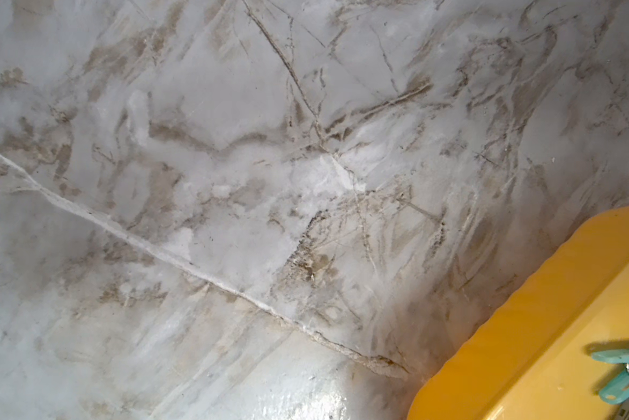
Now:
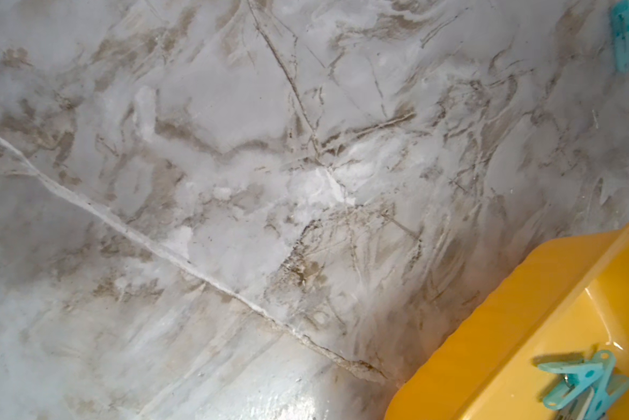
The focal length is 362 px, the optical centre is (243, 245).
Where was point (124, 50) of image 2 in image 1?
[114, 57]
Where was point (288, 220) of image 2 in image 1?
[292, 213]
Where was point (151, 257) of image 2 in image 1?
[153, 261]
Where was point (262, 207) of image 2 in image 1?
[264, 202]
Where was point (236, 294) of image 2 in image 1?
[241, 293]
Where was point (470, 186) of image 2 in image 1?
[501, 159]
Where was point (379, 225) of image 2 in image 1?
[394, 211]
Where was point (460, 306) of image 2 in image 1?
[494, 293]
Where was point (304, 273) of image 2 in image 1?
[312, 267]
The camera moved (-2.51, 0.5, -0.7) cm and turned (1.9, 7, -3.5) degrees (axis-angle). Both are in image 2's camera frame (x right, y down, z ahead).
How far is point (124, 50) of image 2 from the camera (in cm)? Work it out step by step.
Same point in image 1: (114, 57)
Lens distortion: small, but non-square pixels can throw off triangulation
Depth ~ 20.8 cm
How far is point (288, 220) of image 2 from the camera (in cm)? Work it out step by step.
Same point in image 1: (292, 213)
Lens distortion: small
Corrected for the turn = (292, 213) rotated by (-1.9, -7, 3.5) degrees = (249, 227)
Shift in x = 249 - 288 = -39 px
Pixels from centre = 249 - 243 = 6 px
Depth = (focal length * move right - pixels from centre * move ahead) / shift = (362 * (-2.51) - 6 * (-0.7)) / (-39) = (-908.62 - (-4.2)) / (-39) = -904.42 / (-39) = 23.2 cm
